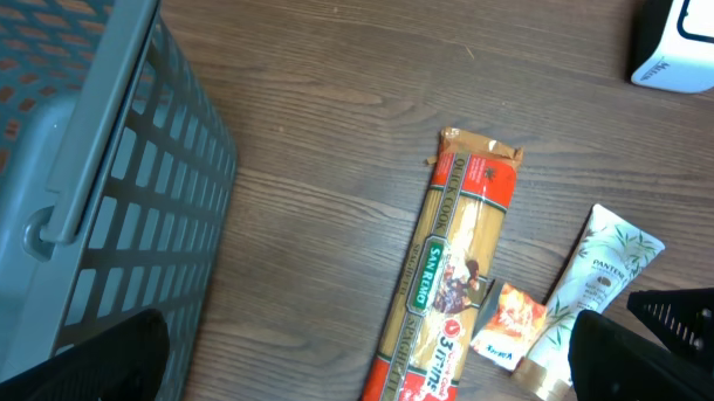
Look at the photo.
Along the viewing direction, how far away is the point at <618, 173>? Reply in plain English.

The point at <618, 173> has a depth from the camera of 16.7 inches.

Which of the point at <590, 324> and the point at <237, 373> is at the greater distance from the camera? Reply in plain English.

Between the point at <590, 324> and the point at <237, 373>, the one lying at greater depth is the point at <237, 373>.

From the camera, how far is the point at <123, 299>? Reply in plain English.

Looking through the camera, the point at <123, 299> is about 8.9 inches away.

